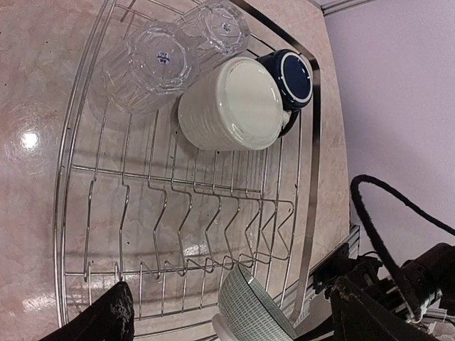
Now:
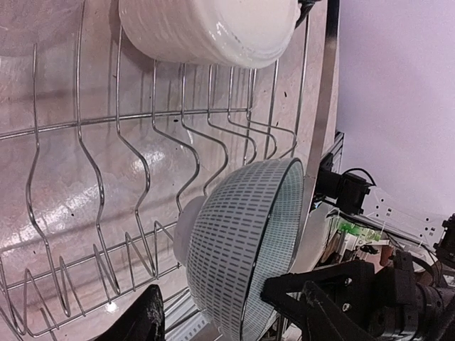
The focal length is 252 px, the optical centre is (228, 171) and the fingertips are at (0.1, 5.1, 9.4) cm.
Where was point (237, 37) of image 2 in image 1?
[242, 130]
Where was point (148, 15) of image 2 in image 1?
[196, 118]
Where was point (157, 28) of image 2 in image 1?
[201, 126]
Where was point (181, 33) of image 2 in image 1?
[214, 129]
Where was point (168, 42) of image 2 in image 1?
[207, 134]
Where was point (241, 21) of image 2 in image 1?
[245, 122]
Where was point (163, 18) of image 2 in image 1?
[204, 120]
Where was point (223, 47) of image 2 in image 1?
[235, 136]
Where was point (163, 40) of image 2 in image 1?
[204, 133]
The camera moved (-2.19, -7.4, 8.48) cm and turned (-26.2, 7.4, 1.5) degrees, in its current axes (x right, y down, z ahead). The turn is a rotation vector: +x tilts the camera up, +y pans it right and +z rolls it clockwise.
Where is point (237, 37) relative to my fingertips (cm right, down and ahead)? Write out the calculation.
Match in image 1: (242, 130)
Lens distortion: too large to triangulate
Depth by eye ≈ 11.3 cm
Right of the camera ≈ 0.4 cm
Down from the camera ≈ -6.7 cm
From the fingertips = (right, down, depth) - fingertips = (0.4, -6.7, 11.3) - (0.1, 5.1, 9.4) = (0.3, -11.8, 1.9) cm
Would the fingertips close on that exact spot? no
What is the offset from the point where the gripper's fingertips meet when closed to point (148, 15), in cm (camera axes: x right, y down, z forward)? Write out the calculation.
Match in image 1: (196, 118)
Lens distortion: too large to triangulate
Depth by eye ≈ 11.6 cm
Right of the camera ≈ -4.4 cm
Down from the camera ≈ -8.6 cm
From the fingertips = (right, down, depth) - fingertips = (-4.4, -8.6, 11.6) - (0.1, 5.1, 9.4) = (-4.5, -13.7, 2.2) cm
Would the fingertips close on that exact spot? no
